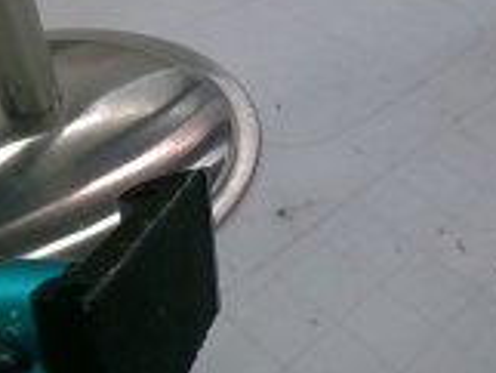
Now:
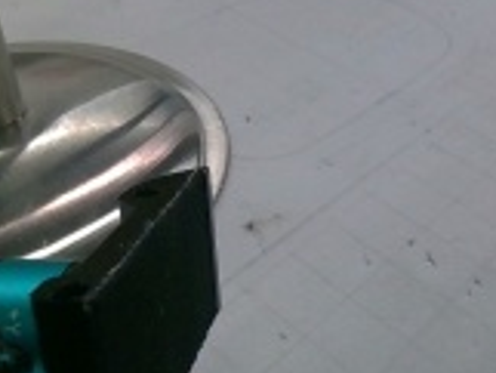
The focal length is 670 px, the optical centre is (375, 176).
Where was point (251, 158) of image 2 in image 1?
[281, 145]
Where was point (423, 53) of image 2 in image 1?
[453, 42]
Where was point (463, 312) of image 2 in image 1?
[494, 301]
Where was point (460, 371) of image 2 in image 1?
[491, 359]
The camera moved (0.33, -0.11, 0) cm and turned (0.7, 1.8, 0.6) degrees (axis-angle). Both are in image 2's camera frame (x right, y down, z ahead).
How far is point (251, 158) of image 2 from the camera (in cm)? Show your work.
Match in image 1: (281, 145)
Lens distortion: small
With the camera's turn undone = (281, 145) rotated by (-0.7, -1.8, -0.6) degrees = (259, 154)
Disparity in x = 259 - 251 = 8 px, too small to triangulate
Depth ≈ 24.2 cm
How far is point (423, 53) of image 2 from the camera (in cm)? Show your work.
Match in image 1: (453, 42)
Lens distortion: small
With the camera's turn undone = (453, 42) rotated by (-0.7, -1.8, -0.6) degrees = (430, 50)
Disparity in x = 430 - 423 = 7 px, too small to triangulate
Depth ≈ 31.4 cm
